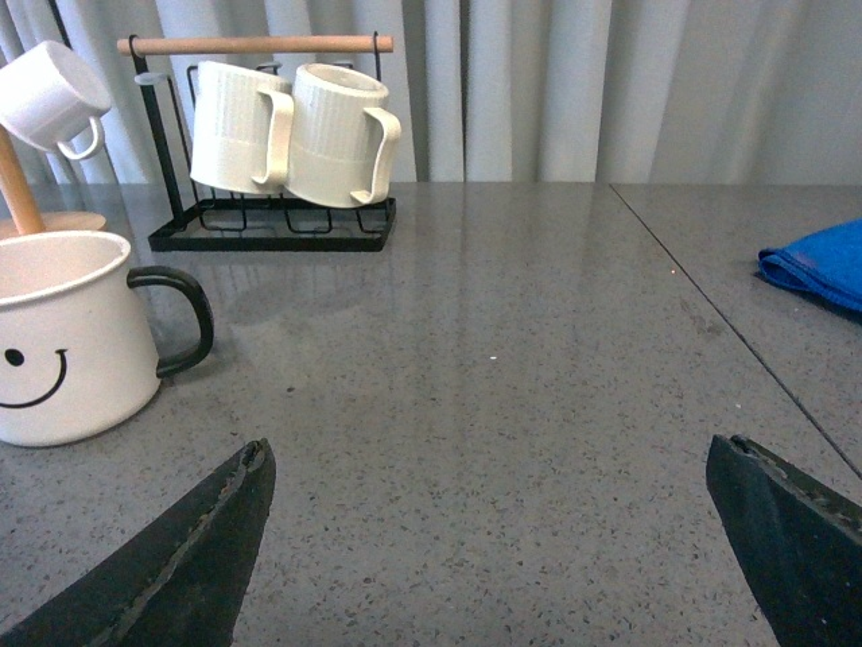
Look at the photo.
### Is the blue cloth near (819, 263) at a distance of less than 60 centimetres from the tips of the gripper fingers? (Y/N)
Y

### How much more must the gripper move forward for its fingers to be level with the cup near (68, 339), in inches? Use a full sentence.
The forward distance from the fingertips along the tool axis to the cup near (68, 339) is 5.3 inches.

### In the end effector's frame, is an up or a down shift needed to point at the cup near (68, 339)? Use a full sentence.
To aim directly at the cup near (68, 339), the end effector must shift, in its own frame, down.

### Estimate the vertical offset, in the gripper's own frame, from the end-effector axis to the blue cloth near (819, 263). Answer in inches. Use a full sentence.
The up/down move of the end effector in its own frame that lines it up with the blue cloth near (819, 263) is 3.5 inches down.

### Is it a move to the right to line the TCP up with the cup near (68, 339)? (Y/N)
N

